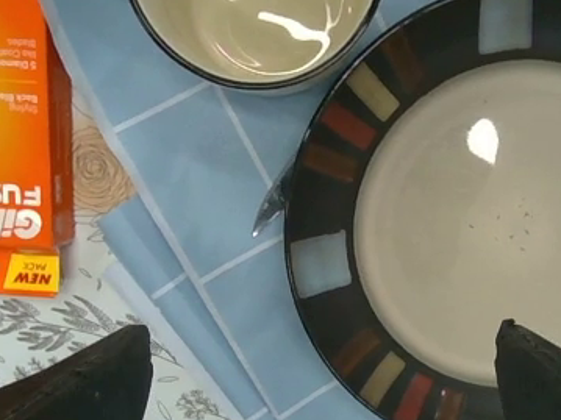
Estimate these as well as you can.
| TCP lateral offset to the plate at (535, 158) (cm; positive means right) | 10 |
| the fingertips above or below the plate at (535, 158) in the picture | below |
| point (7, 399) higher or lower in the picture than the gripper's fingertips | lower |
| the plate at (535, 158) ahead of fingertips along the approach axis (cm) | 14 |
